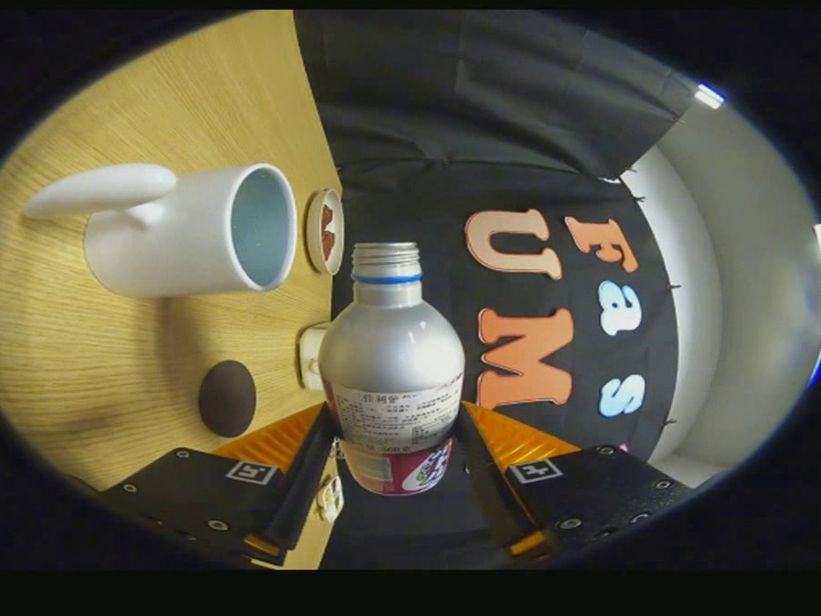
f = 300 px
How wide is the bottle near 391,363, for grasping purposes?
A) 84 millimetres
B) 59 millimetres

B)

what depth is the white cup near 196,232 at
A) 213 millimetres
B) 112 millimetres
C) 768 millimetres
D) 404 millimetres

B)

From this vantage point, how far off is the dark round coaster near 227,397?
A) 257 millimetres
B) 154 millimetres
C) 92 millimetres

A)

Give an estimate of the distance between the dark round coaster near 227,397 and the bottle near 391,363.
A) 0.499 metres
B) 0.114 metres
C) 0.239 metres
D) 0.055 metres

C)

